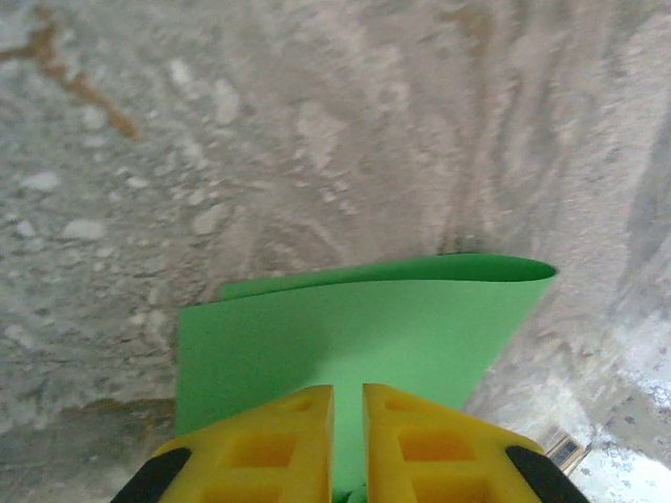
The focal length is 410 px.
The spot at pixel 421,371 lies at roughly 0.121 m from the camera.
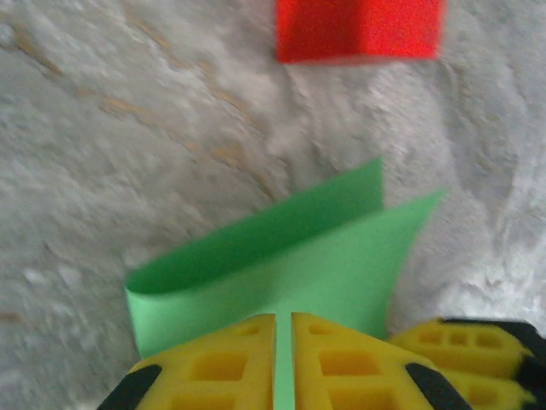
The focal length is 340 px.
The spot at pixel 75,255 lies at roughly 0.071 m from the camera.
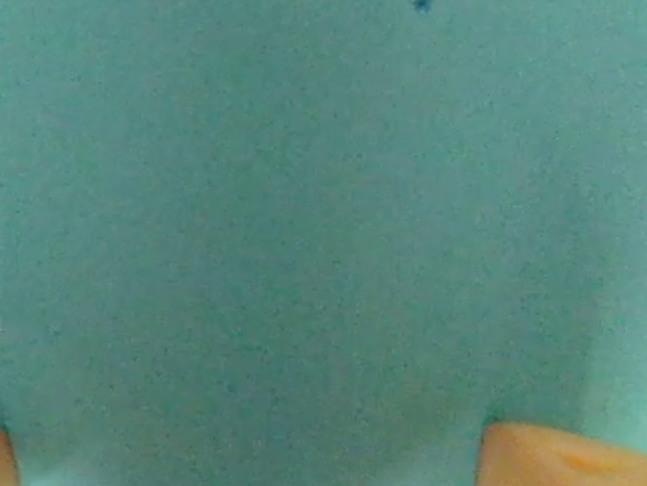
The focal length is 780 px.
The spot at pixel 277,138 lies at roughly 0.076 m from the camera.
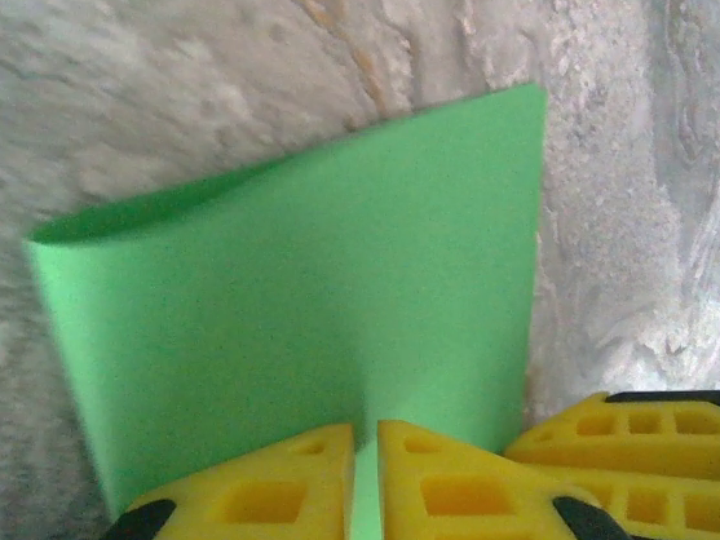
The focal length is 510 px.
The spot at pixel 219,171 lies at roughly 0.062 m from the camera.
